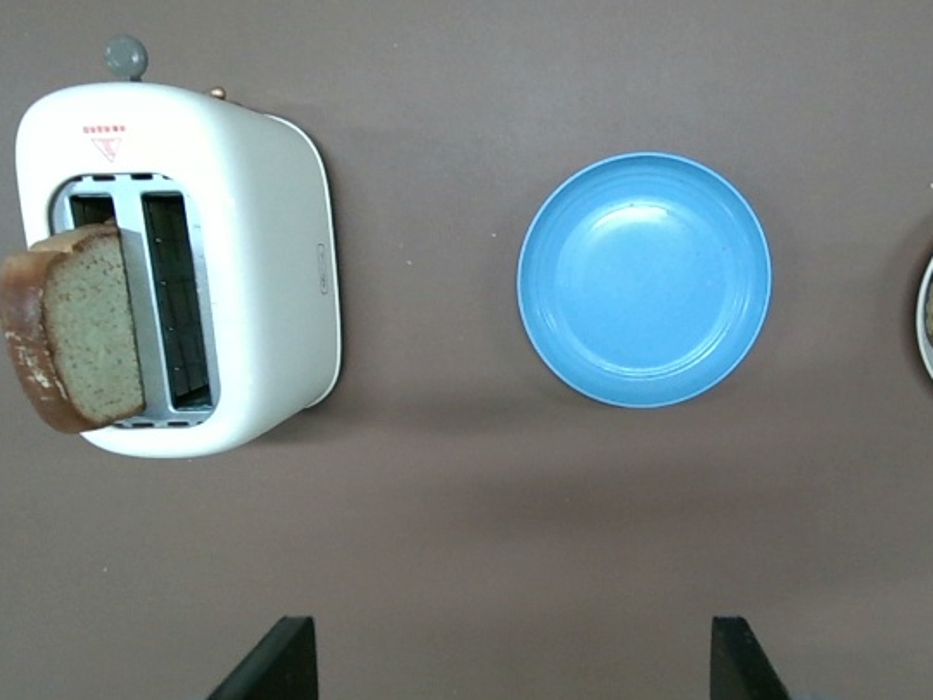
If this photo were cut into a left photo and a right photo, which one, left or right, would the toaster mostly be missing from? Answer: right
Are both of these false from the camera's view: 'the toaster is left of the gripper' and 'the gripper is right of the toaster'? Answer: no
